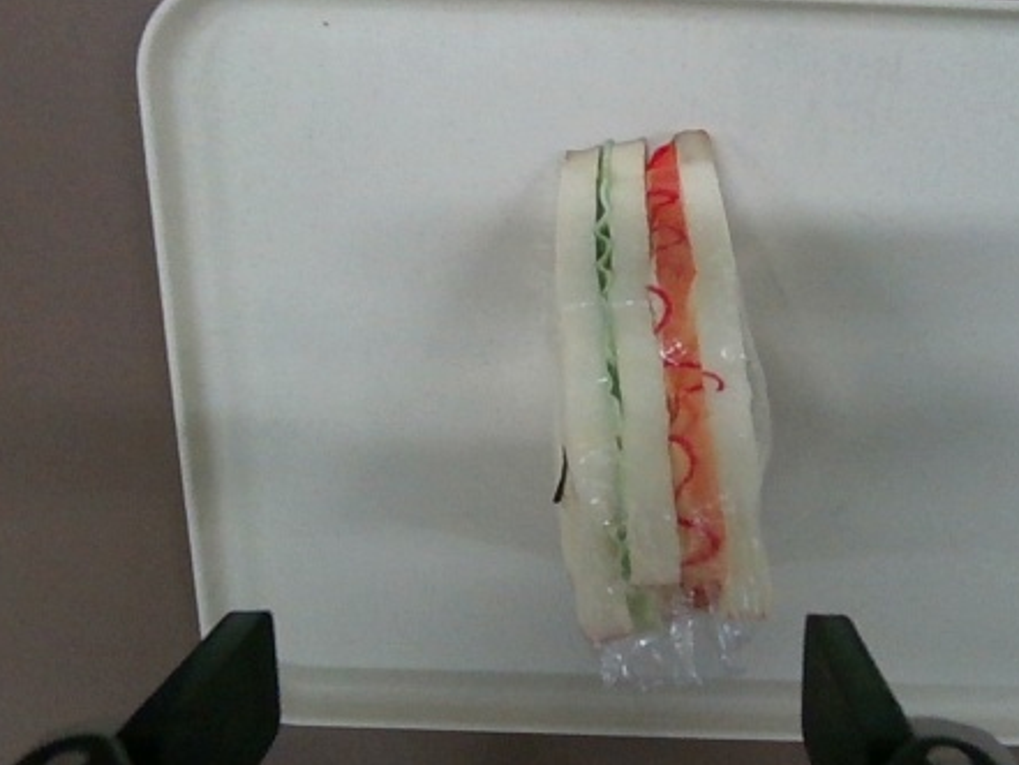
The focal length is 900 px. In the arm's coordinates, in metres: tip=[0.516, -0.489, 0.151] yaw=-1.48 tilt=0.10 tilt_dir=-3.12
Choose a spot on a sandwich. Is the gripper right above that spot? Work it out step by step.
Sandwich: at (655, 400)
Going straight down, the gripper lands at: (566, 471)
Error right in the image ≈ 0.023 m
Error up in the image ≈ 0.016 m
Image right, in the arm's axes = (cos(yaw), sin(yaw)) = (cos(-1.48), sin(-1.48)) = (0.091, -0.996)
Image up, in the arm's axes = (-sin(yaw), cos(yaw)) = (0.996, 0.091)
Move = error right × image right + error up × image up = 0.023 × (0.091, -0.996) + 0.016 × (0.996, 0.091) = (0.018, -0.021) m
Goal = tip + move = (0.516, -0.489) + (0.018, -0.021) = (0.534, -0.510) m
Length of the move = √(0.018² + (-0.021)²) = 0.028 m
Lined up (within 0.02 m)? 0.028 ≥ 0.02, so no
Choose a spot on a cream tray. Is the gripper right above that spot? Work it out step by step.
Cream tray: at (331, 234)
Going straight down, the gripper lands at: (566, 471)
Error right in the image ≈ -0.080 m
Error up in the image ≈ 0.049 m
Image right, in the arm's axes = (cos(yaw), sin(yaw)) = (cos(-1.48), sin(-1.48)) = (0.091, -0.996)
Image up, in the arm's axes = (-sin(yaw), cos(yaw)) = (0.996, 0.091)
Move = error right × image right + error up × image up = -0.080 × (0.091, -0.996) + 0.049 × (0.996, 0.091) = (0.042, 0.084) m
Goal = tip + move = (0.516, -0.489) + (0.042, 0.084) = (0.558, -0.405) m
Length of the move = √(0.042² + 0.084²) = 0.094 m
Lined up (within 0.02 m)? 0.094 ≥ 0.02, so no
